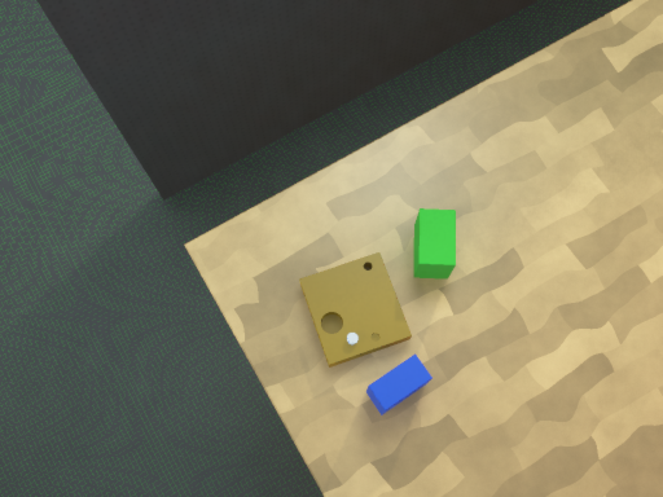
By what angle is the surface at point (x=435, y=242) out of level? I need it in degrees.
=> 0
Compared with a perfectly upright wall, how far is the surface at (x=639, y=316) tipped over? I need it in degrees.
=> 90
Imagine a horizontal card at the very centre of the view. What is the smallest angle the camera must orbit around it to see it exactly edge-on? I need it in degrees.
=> 73
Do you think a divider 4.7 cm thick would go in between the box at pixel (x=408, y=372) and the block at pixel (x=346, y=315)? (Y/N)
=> N
